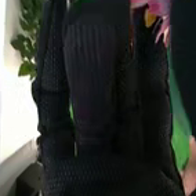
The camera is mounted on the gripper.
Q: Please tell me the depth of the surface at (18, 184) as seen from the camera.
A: It's 267.8 cm away.
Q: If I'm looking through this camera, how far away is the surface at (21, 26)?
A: I'd say 180.4 cm.
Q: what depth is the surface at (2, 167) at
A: Its depth is about 234.4 cm.
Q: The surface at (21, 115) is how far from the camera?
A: Looks like 229.8 cm.
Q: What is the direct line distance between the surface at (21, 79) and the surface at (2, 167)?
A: Straight line: 85.2 cm.
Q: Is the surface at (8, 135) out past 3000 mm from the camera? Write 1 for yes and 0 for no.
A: 0
